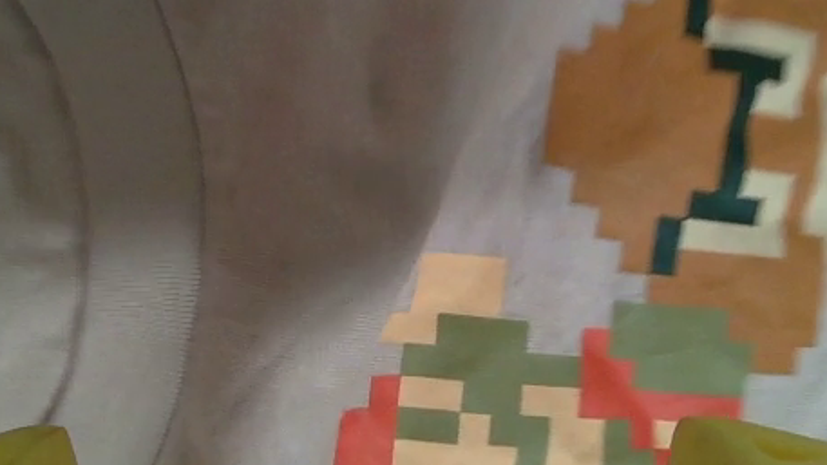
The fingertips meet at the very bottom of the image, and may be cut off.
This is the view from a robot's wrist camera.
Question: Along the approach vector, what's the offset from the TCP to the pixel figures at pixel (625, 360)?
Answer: ~6.3 cm

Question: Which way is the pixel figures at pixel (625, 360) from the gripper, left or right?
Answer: right

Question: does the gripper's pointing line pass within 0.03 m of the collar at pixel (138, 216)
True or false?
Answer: false

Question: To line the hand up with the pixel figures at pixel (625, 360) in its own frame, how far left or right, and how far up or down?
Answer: 6.1 cm to the right, 3.6 cm down

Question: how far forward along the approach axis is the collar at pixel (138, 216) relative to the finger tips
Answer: ~5.7 cm

